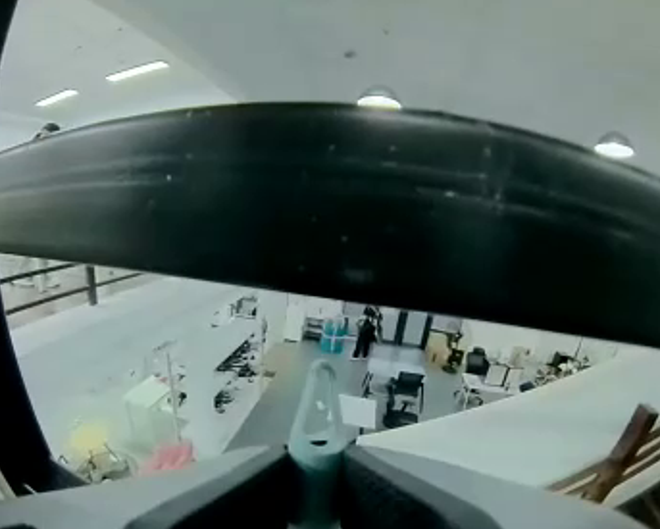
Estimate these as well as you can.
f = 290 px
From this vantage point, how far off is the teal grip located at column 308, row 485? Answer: 8 cm
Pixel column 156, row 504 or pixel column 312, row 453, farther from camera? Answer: pixel column 312, row 453
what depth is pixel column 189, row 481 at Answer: 6 cm
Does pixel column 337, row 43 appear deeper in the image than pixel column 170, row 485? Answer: yes
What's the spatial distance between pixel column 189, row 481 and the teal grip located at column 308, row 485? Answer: 4 cm
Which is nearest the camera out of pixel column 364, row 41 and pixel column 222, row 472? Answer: pixel column 222, row 472
